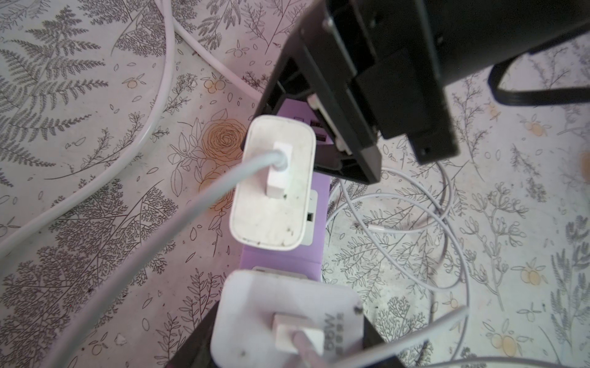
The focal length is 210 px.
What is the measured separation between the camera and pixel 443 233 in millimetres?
170

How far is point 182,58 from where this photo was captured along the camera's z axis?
18.4 centimetres

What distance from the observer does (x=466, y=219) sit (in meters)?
0.176

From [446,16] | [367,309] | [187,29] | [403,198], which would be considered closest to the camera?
[446,16]

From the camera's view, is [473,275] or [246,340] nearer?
[246,340]

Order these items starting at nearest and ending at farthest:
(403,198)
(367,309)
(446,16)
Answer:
(446,16) < (367,309) < (403,198)

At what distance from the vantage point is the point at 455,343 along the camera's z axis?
0.151 metres

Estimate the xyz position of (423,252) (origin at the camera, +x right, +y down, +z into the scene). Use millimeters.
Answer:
(108, 45, 165)

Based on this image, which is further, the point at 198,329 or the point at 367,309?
the point at 367,309

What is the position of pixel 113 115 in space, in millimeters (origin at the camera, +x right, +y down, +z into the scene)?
(-139, -57, 165)

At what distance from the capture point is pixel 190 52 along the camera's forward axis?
18.6 cm

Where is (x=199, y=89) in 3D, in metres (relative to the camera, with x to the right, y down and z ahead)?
(-0.076, -0.082, 0.178)

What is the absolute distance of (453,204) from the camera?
0.178 metres

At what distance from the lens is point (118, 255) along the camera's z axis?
0.462ft

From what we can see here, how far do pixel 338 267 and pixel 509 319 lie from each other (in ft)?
0.457

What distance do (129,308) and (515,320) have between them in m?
0.281

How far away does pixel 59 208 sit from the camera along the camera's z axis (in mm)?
144

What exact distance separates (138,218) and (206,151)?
0.066 meters

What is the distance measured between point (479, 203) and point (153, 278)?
0.873 feet

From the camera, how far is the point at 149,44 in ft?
0.603

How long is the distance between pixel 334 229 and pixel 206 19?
0.715 feet

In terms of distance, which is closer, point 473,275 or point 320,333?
point 320,333

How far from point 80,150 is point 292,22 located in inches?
8.41
